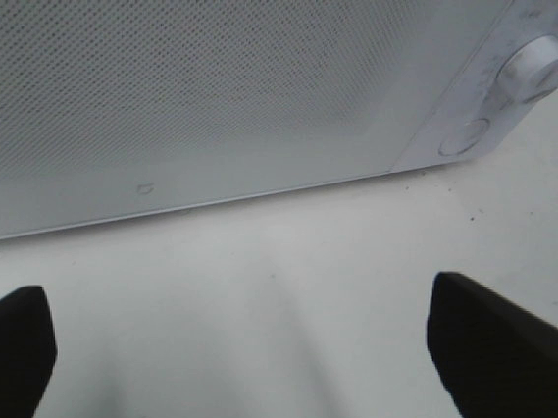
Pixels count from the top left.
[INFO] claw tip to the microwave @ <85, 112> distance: 124 millimeters
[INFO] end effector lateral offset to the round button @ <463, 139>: right by 153 millimeters
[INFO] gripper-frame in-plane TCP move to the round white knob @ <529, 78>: right by 158 millimeters, up by 47 millimeters
